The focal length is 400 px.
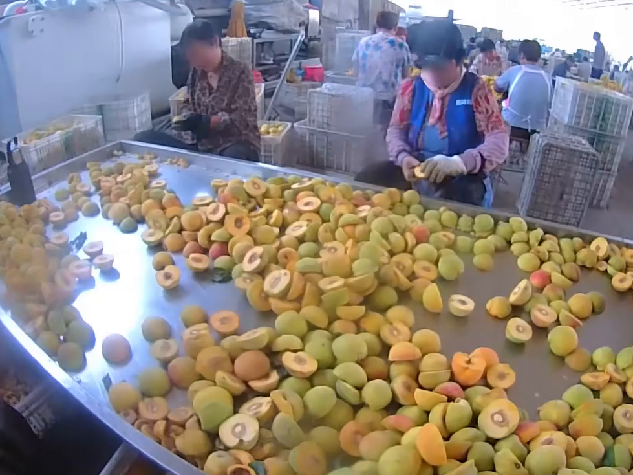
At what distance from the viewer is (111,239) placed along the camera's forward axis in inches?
43.85

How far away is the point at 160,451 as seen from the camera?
49.7cm

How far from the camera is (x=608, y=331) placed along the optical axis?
29.07 inches

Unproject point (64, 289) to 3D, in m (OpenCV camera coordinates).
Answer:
(-0.620, 0.137, 0.829)

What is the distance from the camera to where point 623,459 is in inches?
16.14

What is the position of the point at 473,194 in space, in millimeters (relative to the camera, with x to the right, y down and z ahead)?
(574, -151, 1364)

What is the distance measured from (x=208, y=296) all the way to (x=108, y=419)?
0.412 m

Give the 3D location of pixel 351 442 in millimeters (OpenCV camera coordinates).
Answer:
(49, 312, 543)

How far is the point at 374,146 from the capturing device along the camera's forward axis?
2.691 metres

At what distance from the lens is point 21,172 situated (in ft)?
3.959

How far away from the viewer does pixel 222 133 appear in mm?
1821

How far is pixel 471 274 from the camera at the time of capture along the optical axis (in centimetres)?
101.1

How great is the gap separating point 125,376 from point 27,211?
92.8 centimetres

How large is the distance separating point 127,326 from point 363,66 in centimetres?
283.7

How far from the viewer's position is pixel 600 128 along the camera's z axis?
81.48 inches

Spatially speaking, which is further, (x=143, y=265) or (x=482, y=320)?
(x=143, y=265)

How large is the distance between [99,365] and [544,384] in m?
0.880

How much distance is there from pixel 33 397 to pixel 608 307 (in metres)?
1.439

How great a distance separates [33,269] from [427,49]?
1.440m
